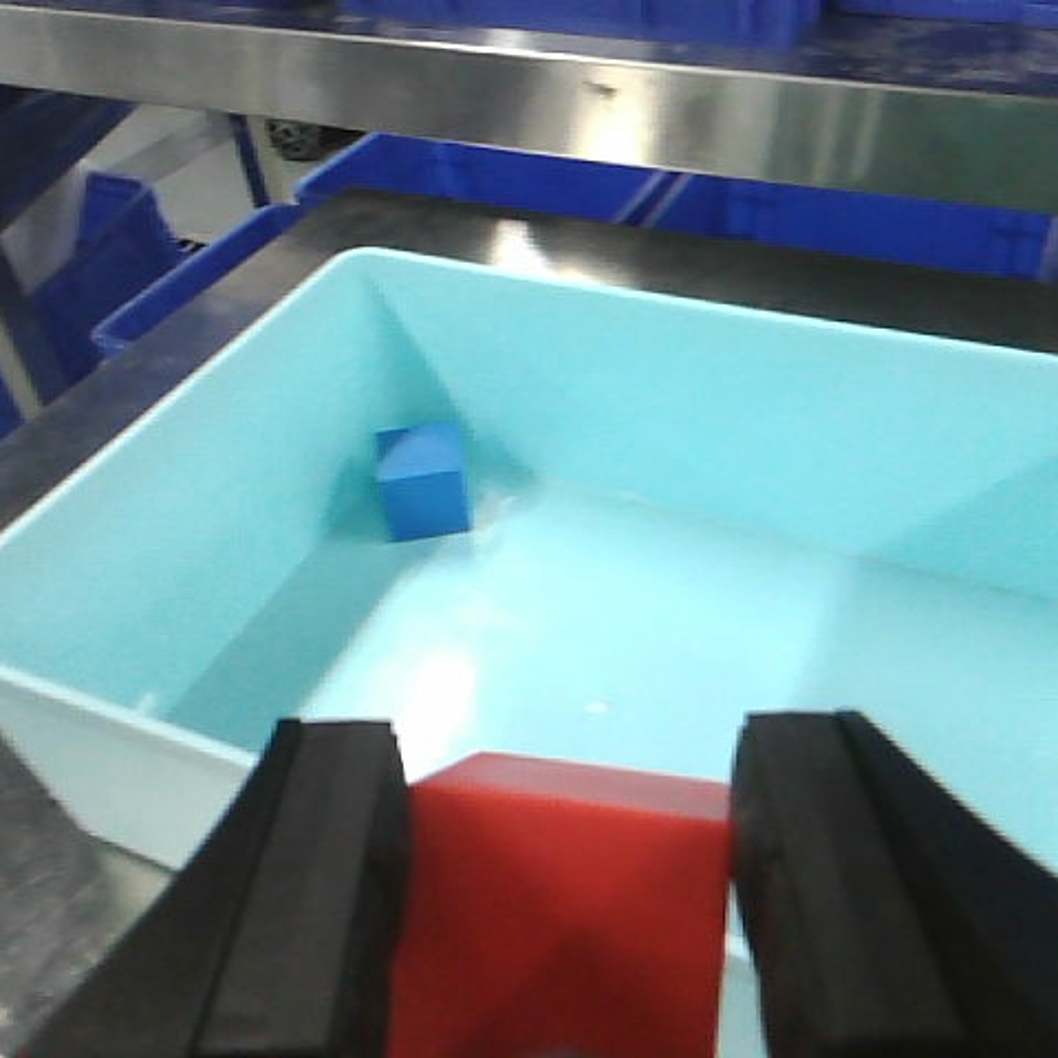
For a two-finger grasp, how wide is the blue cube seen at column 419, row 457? around 34 millimeters
